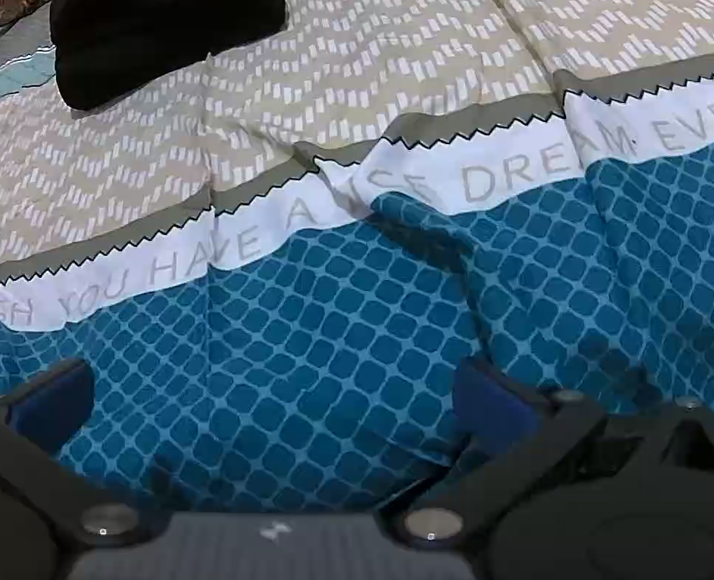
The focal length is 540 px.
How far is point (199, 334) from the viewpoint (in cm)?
21.3

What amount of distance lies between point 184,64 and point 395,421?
0.319 metres

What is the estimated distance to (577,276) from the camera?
187mm

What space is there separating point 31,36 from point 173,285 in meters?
0.522

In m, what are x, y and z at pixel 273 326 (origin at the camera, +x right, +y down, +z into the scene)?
(-0.032, 0.014, 0.208)

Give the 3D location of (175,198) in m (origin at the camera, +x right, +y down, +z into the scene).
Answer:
(-0.095, -0.048, 0.276)

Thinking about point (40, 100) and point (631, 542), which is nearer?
point (631, 542)

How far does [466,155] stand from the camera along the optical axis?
0.235 meters

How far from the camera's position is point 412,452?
6.93 inches

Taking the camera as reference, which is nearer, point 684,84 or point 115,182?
point 684,84

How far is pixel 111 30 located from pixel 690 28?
1.263ft

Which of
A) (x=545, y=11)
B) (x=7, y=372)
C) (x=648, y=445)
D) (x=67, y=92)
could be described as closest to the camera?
(x=648, y=445)

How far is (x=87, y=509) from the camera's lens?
2.22 inches

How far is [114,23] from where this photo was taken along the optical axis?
13.19 inches

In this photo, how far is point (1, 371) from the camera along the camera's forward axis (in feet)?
0.710

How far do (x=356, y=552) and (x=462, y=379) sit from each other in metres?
0.082

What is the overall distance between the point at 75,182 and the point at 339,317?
0.230 m

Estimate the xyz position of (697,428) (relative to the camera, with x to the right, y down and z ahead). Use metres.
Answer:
(0.057, 0.024, 0.077)

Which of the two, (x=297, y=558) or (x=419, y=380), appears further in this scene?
(x=419, y=380)

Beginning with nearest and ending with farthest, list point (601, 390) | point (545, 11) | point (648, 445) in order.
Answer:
point (648, 445) < point (601, 390) < point (545, 11)

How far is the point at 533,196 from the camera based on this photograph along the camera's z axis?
0.213 metres

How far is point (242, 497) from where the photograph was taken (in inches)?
6.87
